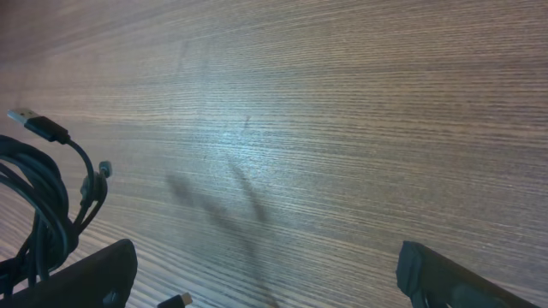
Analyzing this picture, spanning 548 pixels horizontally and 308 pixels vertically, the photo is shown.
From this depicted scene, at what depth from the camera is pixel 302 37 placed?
0.825ft

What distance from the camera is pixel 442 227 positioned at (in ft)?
0.593

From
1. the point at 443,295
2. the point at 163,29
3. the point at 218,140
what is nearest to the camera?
the point at 443,295

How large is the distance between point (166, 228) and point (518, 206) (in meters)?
0.283

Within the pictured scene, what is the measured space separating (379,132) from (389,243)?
80 mm

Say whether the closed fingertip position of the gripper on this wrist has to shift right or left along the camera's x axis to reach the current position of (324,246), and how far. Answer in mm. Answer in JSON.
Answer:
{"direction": "right", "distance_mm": 40}

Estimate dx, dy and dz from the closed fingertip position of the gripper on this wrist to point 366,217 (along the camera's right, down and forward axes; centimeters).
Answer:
(6.9, 1.2, 10.7)

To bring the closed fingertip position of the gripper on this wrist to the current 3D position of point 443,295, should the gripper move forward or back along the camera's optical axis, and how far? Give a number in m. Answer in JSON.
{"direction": "back", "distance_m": 0.021}

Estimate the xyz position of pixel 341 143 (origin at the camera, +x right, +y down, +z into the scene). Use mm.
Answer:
(55, -8, 219)

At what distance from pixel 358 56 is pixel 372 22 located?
31mm

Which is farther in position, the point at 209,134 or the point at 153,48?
the point at 153,48

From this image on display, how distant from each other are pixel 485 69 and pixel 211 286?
0.272m

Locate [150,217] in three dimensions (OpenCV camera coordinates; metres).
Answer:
(-0.128, 0.068, 0.292)

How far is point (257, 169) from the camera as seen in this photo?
247 millimetres

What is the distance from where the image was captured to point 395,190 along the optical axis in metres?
0.197

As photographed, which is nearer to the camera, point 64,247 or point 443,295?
point 443,295

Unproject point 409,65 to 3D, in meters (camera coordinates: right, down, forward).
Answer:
(0.104, -0.066, 0.208)

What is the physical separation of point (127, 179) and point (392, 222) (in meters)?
0.280

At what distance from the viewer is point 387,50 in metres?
0.216

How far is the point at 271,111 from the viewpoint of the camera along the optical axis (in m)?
0.251

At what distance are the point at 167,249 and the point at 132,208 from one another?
69mm

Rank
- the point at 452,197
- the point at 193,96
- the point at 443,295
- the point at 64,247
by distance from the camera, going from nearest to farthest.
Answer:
the point at 443,295 → the point at 64,247 → the point at 452,197 → the point at 193,96

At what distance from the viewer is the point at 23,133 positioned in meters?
0.440

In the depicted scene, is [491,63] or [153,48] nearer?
[491,63]

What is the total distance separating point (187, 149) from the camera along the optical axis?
28.6 cm

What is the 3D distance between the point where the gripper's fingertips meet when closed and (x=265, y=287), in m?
0.150

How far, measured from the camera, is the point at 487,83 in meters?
0.184
